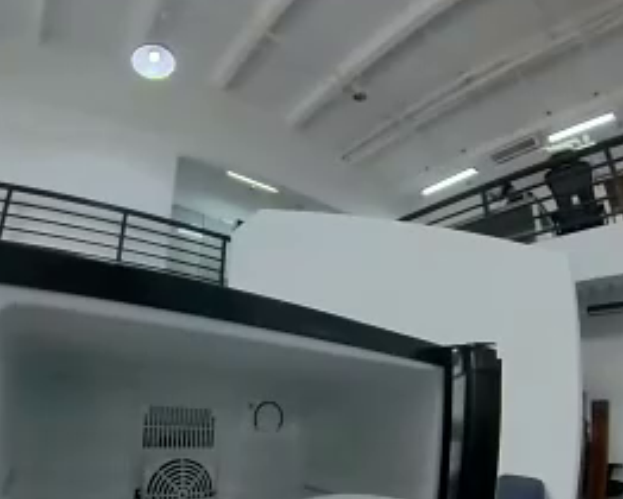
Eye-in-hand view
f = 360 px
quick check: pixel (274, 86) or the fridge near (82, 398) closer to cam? The fridge near (82, 398).
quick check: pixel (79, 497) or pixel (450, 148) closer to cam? Pixel (79, 497).
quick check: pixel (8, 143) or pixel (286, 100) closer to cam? Pixel (8, 143).
